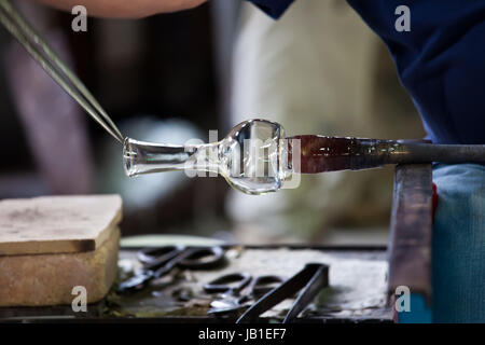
What's the range from the camera to the metal tweezers at (288,290)? (in inches)
Answer: 46.9
Pick the nearer of the scissors on bench at (171,261) and the clear glass blob at (222,156).
Answer: clear glass blob
Please compute the straight-line distance between the clear glass blob at (222,156) and the scissors on bench at (171,261). (in inches)
Answer: 12.5
The clear glass blob at (222,156), length end to end? (in inches)
Answer: 6.5
